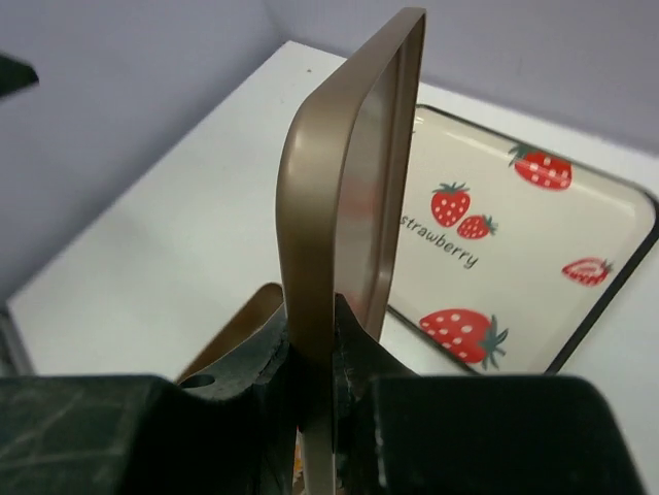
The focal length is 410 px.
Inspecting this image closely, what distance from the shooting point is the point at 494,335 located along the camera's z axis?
0.40 metres

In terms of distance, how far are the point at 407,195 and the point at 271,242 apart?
0.19 metres

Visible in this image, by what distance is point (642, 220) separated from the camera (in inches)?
16.00

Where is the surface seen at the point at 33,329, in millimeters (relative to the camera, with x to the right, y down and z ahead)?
(-456, 121, 615)

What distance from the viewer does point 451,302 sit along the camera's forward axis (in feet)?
1.41

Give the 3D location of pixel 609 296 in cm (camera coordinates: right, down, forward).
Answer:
(26.0, 4.3, 37.6)

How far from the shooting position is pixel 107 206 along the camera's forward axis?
75.5 cm

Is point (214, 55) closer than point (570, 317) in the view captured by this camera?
No

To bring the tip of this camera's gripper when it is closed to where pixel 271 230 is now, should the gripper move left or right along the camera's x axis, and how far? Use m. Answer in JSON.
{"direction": "left", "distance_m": 0.078}

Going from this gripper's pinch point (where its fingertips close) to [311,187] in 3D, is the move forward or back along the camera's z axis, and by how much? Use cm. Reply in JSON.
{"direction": "back", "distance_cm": 7.3}

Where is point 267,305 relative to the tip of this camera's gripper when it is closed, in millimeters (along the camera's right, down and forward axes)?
(-69, 45, 320)

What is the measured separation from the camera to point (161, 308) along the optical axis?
0.56 meters

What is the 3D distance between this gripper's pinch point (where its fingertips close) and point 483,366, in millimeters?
296

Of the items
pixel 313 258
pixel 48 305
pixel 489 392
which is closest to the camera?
pixel 489 392

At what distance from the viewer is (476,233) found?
46.2 cm

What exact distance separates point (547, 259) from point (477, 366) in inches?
5.44

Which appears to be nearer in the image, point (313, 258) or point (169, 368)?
point (313, 258)

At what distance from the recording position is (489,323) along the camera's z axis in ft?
1.33

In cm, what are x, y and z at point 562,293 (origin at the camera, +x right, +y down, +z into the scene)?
(22.9, 4.3, 39.9)

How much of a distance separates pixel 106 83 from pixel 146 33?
0.10m

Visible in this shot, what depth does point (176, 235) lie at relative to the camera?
62.0 centimetres

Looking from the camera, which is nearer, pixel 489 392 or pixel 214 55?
pixel 489 392

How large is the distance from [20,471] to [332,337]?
72mm

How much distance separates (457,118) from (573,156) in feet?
0.50

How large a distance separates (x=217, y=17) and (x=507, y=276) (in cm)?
66.1

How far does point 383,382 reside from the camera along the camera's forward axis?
1.36 inches

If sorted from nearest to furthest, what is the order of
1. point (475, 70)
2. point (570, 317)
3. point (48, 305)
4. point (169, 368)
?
point (570, 317)
point (169, 368)
point (475, 70)
point (48, 305)
